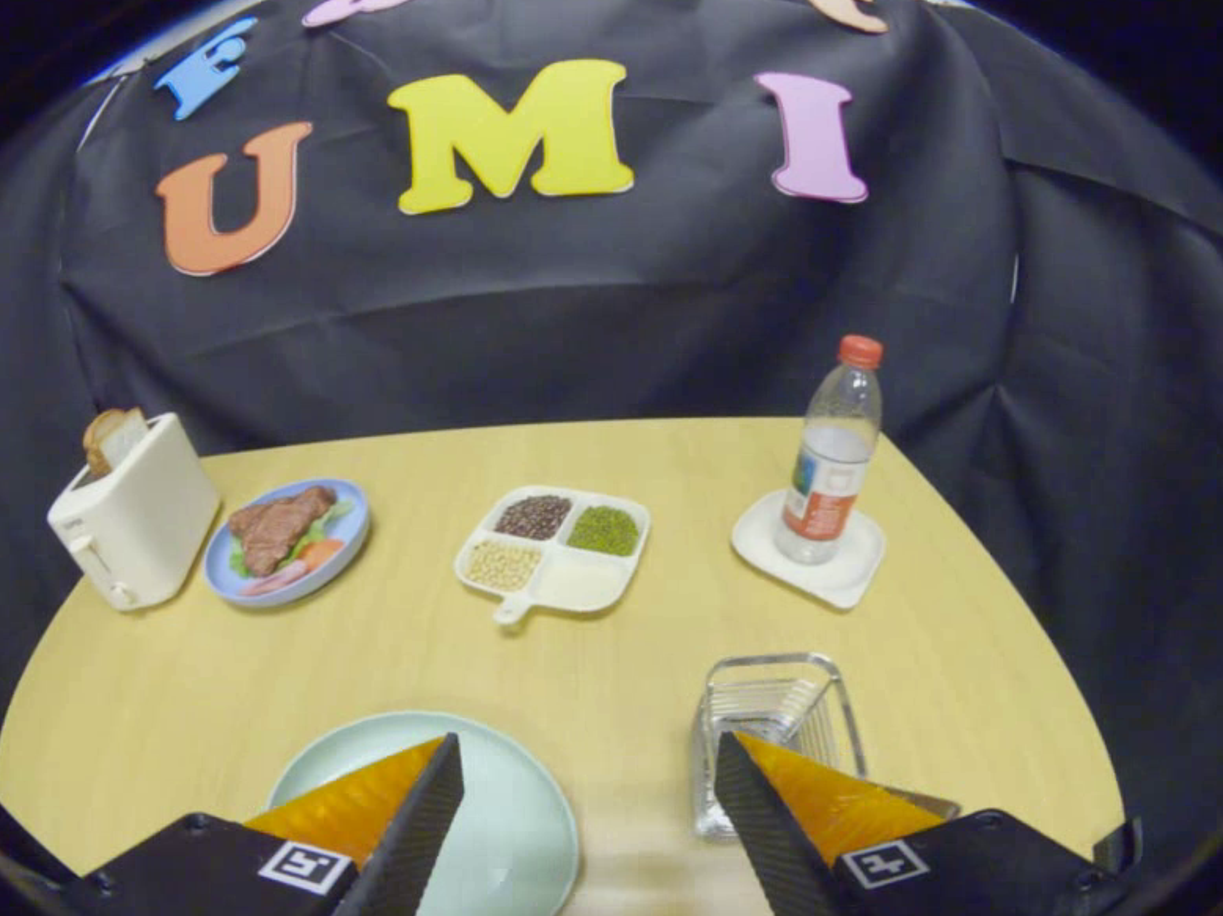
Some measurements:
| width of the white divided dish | 7 inches |
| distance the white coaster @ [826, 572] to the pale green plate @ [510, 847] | 14 inches |
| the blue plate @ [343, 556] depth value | 17 inches |
